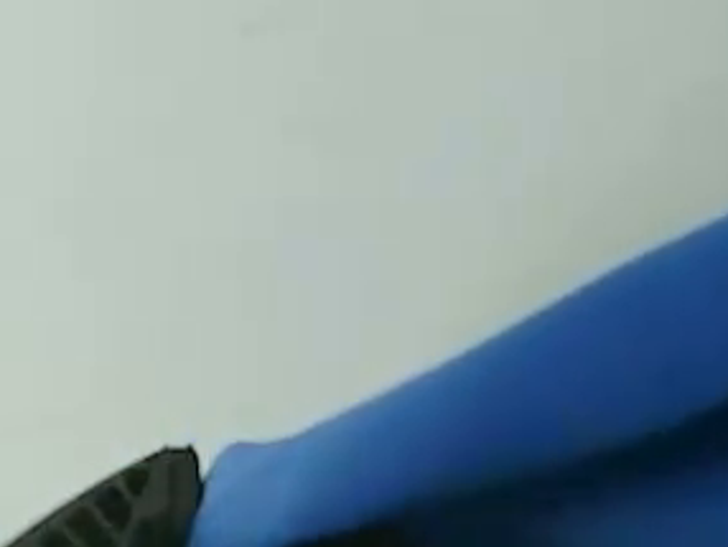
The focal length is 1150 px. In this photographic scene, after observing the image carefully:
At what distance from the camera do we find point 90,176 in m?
0.542

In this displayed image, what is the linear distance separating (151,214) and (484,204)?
162 millimetres

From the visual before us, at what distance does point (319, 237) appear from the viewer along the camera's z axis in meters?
0.562

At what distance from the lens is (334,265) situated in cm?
56.9

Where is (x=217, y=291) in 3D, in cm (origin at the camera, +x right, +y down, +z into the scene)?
(-7.3, 0.9, 56.6)

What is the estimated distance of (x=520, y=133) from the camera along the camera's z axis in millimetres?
555

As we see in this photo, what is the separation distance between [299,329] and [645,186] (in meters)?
0.183

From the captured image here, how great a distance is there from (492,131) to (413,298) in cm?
9.2

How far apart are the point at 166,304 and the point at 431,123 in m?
0.157

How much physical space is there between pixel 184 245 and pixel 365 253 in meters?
0.089

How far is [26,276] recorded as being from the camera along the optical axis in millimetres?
551

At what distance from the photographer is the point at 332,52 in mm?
534

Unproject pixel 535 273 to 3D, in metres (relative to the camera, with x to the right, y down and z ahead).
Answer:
(0.085, 0.000, 0.581)

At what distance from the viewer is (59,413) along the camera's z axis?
58.0 cm

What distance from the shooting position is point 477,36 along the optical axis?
0.537 m

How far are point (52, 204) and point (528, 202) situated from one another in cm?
23.1

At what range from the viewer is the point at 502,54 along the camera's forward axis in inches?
21.29

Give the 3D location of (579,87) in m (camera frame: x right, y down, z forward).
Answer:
(0.100, -0.087, 0.550)
